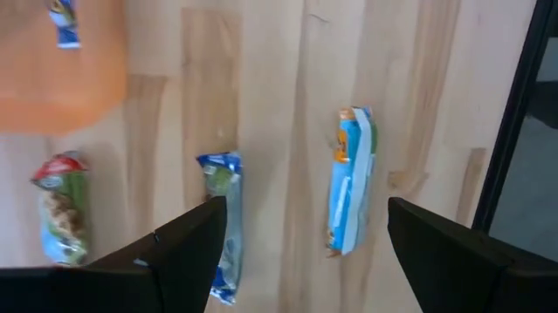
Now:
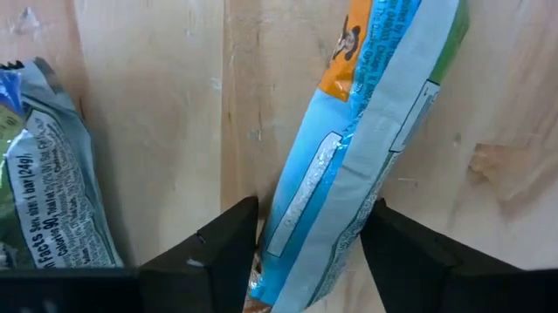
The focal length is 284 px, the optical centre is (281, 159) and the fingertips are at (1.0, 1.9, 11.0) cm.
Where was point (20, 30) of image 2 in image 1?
[216, 136]
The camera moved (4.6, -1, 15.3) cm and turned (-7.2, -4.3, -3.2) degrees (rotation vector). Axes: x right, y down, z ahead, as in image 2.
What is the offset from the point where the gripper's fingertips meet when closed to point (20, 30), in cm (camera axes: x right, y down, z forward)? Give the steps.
In image 1: (216, 136)
Lens distortion: small
Corrected for the turn = (216, 136) rotated by (7.2, 4.3, 3.2) degrees = (239, 97)
Parallax in x = 239 - 20 = 219 px
Pixels from centre = 239 - 281 = -42 px
Depth = (focal length * move right - pixels from centre * move ahead) / parallax = (284 * 4.6 - (-42) * 15.3) / 219 = (1306.4 - (-642.6)) / 219 = 1949 / 219 = 8.9 cm
Right of the camera = (x - centre x) * depth / focal length = (20 - 281) * 8.9 / 284 = -8.2 cm
Down from the camera = (y - centre y) * depth / focal length = (30 - 159) * 8.9 / 284 = -4.0 cm
Offset = (right, down, depth) - fingertips = (-8.2, -4.0, 8.9) - (1.0, 1.9, 11.0) = (-9.2, -5.9, -2.1) cm
If I closed now, would that point be between the fingertips? no
